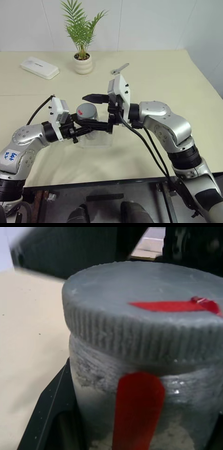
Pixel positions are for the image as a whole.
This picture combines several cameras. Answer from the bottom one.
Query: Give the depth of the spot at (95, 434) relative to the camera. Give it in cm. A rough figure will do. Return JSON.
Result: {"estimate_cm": 6}
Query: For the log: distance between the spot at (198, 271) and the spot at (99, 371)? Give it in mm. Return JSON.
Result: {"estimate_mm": 49}
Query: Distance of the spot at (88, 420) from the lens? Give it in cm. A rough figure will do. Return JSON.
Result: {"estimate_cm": 6}
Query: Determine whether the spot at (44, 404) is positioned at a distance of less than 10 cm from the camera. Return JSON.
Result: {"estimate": true}
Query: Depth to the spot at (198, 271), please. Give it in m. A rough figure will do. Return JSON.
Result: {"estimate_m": 0.07}
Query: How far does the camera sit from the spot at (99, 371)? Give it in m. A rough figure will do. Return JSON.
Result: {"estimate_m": 0.05}
